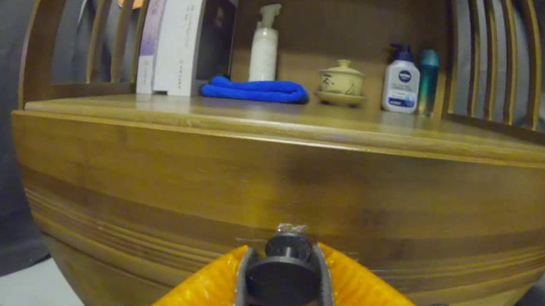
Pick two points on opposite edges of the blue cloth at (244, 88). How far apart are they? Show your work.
True size: about 13.9 cm
Edges: (204, 85), (307, 93)
Size in the image = sqrt((307 - 204)^2 + (93 - 85)^2) = 103 px
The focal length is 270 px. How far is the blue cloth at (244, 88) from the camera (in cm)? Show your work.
Depth = focal length * true size / size in the image = 270 * 13.9 / 103 = 36.4 cm
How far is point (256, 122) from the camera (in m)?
0.148
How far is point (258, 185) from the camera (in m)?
0.143
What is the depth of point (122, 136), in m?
0.146
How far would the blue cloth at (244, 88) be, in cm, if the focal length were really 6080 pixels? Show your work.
Depth = focal length * true size / size in the image = 6080 * 13.9 / 103 = 820.5 cm
